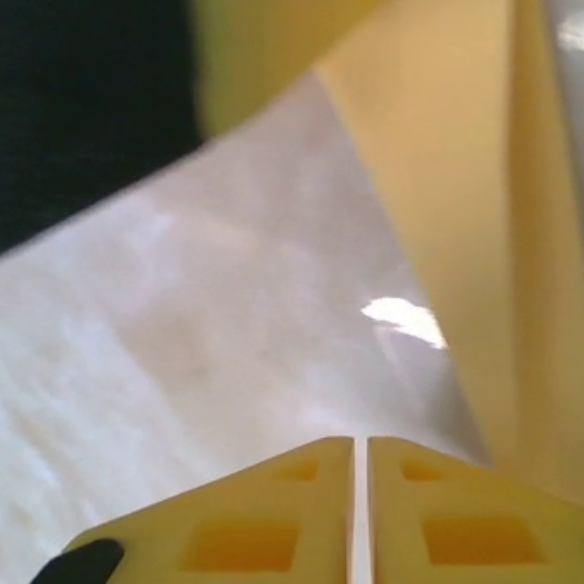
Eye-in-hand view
So is the paper at [471, 173] left of the fingers, or right of them?
Answer: Right
What's the depth of the paper at [471, 173] in this frame? A rough figure will do.
Answer: About 4 inches
